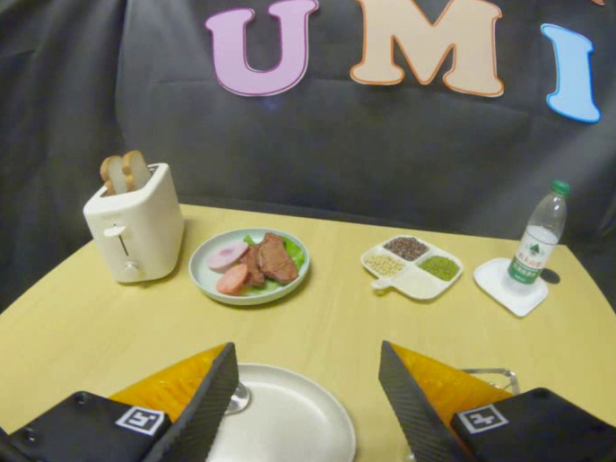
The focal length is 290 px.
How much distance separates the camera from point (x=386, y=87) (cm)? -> Approximately 55.6 centimeters
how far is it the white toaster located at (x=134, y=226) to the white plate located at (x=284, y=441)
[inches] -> Approximately 15.9 inches
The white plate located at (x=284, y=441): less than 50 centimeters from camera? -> Yes
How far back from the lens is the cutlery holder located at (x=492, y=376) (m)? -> Approximately 0.282 meters
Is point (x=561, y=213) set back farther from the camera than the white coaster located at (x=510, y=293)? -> No
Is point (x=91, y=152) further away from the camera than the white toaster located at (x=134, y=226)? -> Yes
